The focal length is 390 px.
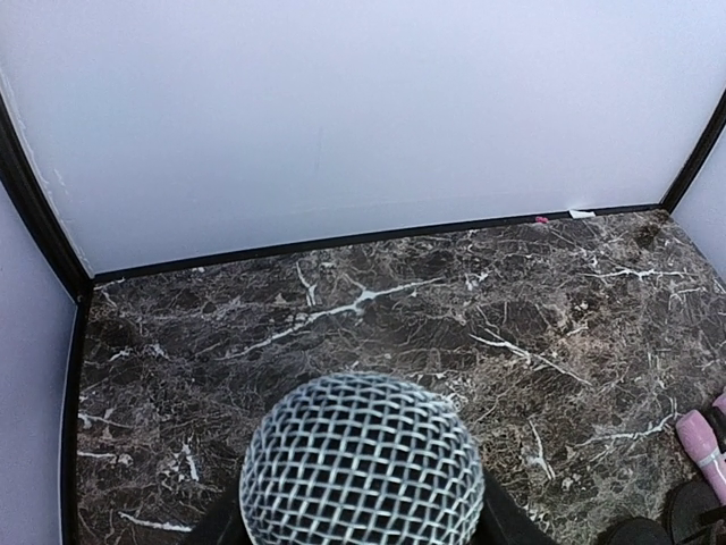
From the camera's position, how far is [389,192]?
51.5 cm

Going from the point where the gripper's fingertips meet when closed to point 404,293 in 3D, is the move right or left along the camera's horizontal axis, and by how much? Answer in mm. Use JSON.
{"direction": "right", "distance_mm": 60}

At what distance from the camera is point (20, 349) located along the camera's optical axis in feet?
1.019

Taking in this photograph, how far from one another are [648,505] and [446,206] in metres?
0.490

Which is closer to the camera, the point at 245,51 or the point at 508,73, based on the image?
the point at 245,51

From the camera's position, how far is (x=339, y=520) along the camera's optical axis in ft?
0.187

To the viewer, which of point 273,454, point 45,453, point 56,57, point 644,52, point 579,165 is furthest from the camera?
point 579,165

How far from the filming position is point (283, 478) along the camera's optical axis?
62 mm

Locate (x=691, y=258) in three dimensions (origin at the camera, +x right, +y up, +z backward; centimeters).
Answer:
(68.7, 3.2, -58.4)

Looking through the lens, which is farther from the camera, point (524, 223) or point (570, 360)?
point (524, 223)

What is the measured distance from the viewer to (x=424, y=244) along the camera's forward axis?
53.2cm

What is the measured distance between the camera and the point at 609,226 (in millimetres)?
610

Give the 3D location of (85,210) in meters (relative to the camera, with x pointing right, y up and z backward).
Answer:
(-0.330, 0.078, -0.398)

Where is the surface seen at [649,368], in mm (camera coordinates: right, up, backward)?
(408, -130, -419)

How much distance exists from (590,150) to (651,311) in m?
0.281

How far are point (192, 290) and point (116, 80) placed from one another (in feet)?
0.857

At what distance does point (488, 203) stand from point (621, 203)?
1.224 ft

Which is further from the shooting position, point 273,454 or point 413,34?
point 413,34

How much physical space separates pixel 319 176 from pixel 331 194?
3.5cm

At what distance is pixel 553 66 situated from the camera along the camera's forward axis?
411 mm

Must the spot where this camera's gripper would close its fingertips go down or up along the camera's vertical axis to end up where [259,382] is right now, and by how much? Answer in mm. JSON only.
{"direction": "down", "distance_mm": 57}

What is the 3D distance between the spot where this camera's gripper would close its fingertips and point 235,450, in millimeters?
292

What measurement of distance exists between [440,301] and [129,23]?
18.06 inches

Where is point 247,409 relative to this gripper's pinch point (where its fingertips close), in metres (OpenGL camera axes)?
(-0.108, -0.081, -0.271)

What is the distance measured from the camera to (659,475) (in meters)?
0.321

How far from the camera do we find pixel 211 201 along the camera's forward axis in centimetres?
44.8

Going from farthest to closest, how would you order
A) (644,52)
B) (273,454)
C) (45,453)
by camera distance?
(644,52)
(45,453)
(273,454)
